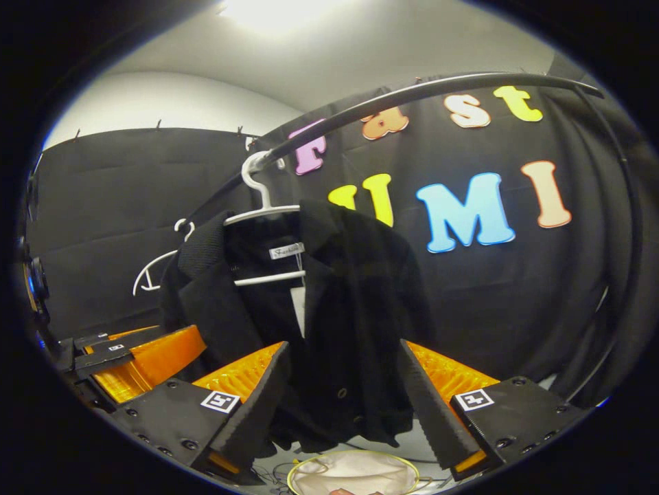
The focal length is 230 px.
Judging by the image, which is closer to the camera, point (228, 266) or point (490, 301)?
point (228, 266)

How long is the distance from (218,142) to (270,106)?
6.200 ft

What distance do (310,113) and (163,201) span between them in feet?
3.375

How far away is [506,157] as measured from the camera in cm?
59.9

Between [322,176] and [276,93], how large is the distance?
7.847ft

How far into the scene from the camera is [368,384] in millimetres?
282

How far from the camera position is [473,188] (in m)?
0.701

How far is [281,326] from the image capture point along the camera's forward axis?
0.322 meters

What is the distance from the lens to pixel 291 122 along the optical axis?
3.827 ft

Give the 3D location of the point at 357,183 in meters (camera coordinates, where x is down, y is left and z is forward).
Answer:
(-0.344, -0.128, 0.990)

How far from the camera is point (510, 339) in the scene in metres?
0.618

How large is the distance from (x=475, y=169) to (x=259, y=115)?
264.8 cm

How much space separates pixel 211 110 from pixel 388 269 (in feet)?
8.957

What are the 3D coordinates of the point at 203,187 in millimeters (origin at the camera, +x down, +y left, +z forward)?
(-402, 747, 1096)

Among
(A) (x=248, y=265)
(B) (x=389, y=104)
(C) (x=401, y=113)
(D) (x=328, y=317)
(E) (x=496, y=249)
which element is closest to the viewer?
(B) (x=389, y=104)

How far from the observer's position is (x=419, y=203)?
0.839 meters

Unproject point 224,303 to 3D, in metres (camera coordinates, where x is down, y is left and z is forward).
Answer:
(0.091, 0.155, 0.285)

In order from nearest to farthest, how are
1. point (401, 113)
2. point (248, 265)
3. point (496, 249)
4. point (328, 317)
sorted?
point (328, 317) → point (248, 265) → point (496, 249) → point (401, 113)

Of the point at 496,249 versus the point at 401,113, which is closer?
the point at 496,249

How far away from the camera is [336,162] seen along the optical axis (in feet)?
3.417

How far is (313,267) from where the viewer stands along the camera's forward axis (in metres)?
0.265

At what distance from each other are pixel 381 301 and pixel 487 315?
728 mm

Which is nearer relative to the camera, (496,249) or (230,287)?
(230,287)
